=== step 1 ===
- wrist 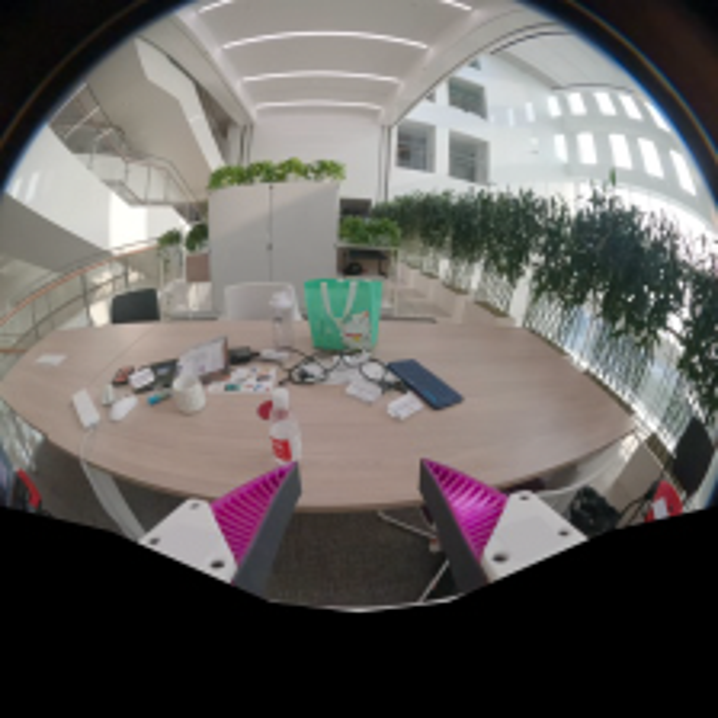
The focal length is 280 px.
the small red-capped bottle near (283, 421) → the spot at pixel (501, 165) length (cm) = 644
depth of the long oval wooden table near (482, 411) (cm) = 74
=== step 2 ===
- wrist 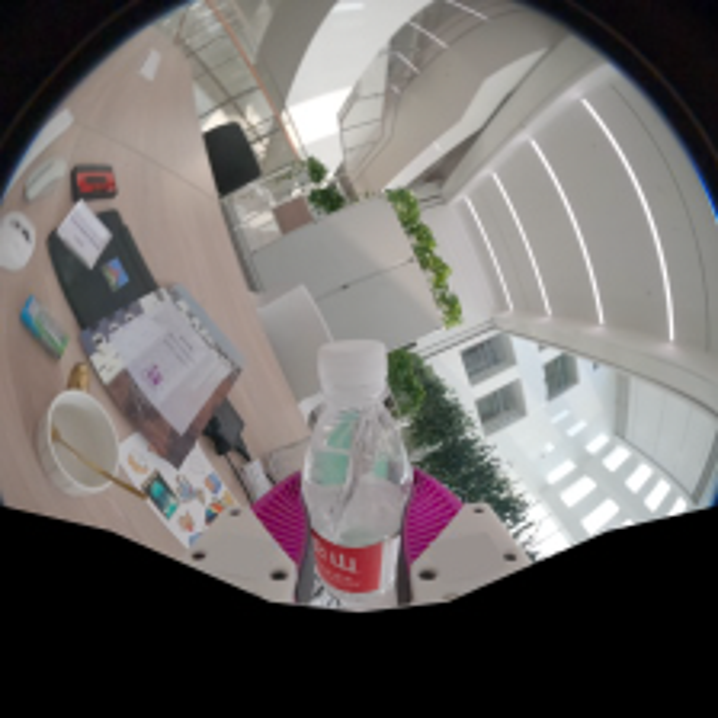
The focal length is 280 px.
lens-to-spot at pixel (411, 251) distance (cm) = 258
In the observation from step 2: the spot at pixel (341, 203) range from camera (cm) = 261
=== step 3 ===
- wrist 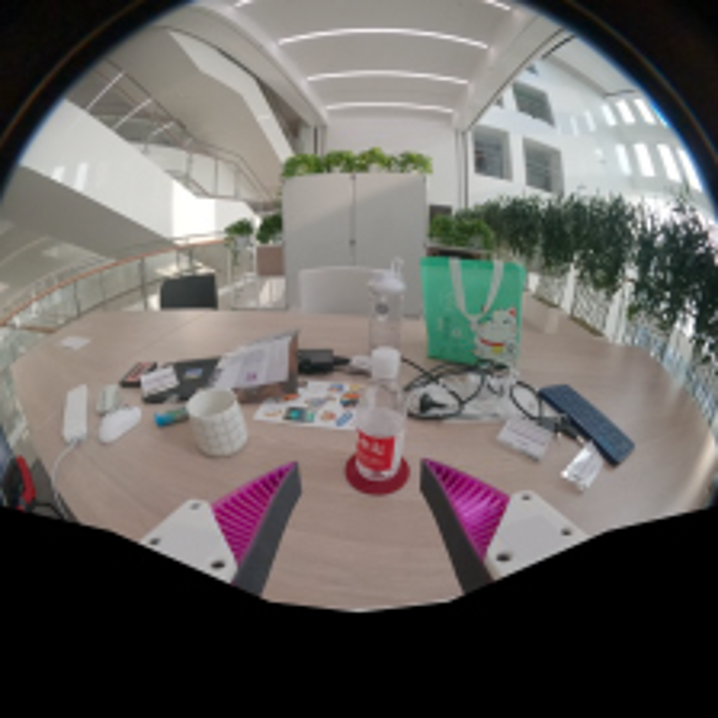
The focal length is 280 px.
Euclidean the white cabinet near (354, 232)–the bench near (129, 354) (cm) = 241
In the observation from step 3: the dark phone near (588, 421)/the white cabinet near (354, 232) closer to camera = dark phone
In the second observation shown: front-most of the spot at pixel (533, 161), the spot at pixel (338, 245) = spot at pixel (338, 245)
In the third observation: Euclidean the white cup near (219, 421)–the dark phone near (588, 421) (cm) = 65
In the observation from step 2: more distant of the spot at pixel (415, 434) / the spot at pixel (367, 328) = spot at pixel (415, 434)
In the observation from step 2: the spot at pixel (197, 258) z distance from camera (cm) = 54
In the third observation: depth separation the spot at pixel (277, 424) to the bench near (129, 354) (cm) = 23
